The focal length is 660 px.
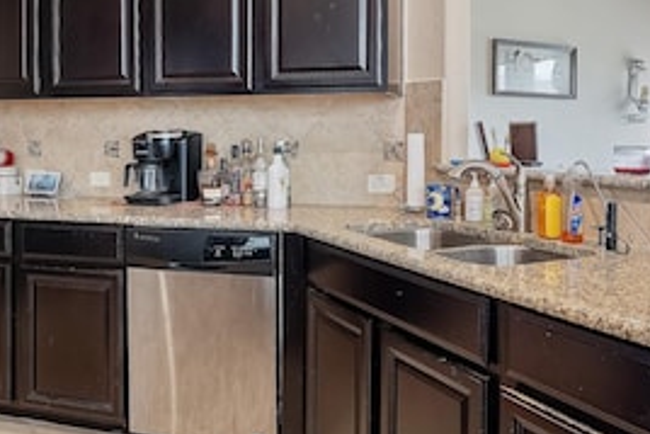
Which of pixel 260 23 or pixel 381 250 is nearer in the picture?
pixel 381 250

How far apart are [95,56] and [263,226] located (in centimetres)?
122

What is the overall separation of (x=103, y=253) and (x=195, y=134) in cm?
73

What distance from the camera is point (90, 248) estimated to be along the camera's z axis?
2.71 meters

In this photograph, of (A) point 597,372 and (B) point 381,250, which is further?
(B) point 381,250

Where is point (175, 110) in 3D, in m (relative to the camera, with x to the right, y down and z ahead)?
(-0.74, -0.54, 3.25)

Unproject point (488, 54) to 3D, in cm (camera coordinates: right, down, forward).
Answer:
(142, -143, 563)

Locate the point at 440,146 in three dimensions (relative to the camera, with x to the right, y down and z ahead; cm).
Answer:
(46, -29, 261)

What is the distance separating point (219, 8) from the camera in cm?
274

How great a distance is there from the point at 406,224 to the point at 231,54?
1.04m

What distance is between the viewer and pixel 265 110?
3119mm

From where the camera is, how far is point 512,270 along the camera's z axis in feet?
5.48

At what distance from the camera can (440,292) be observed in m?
1.73

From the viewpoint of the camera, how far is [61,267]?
2.77m

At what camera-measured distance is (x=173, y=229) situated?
2.59 meters

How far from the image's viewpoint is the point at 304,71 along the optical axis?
2.67m

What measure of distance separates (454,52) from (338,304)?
1.10 m

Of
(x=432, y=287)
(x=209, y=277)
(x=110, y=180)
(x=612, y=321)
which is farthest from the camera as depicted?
(x=110, y=180)

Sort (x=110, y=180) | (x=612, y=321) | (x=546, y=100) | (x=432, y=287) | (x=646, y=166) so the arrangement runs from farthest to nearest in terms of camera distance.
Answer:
(x=546, y=100), (x=110, y=180), (x=646, y=166), (x=432, y=287), (x=612, y=321)

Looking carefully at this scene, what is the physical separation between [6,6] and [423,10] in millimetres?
1986

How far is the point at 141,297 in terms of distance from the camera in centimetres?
266

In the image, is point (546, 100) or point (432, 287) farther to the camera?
point (546, 100)

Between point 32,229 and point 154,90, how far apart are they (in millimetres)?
761
